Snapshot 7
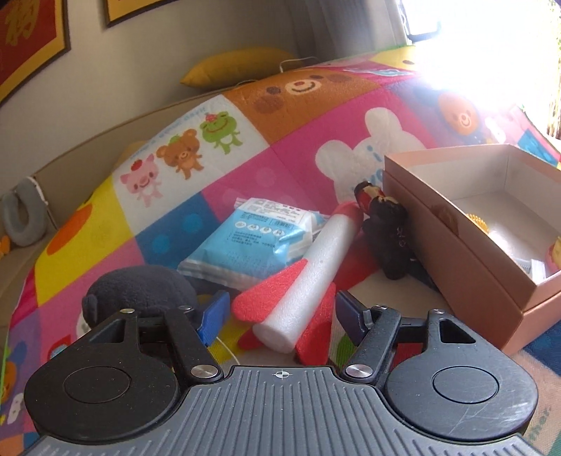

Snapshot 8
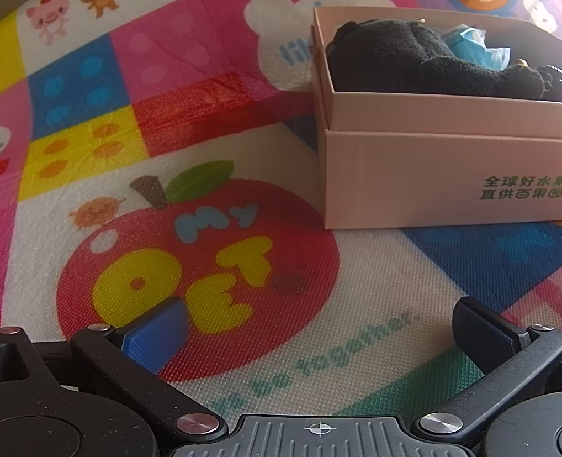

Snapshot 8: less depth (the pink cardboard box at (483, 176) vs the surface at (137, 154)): pink cardboard box at (483, 176)
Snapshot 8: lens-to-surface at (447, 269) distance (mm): 172
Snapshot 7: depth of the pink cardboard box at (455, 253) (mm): 141
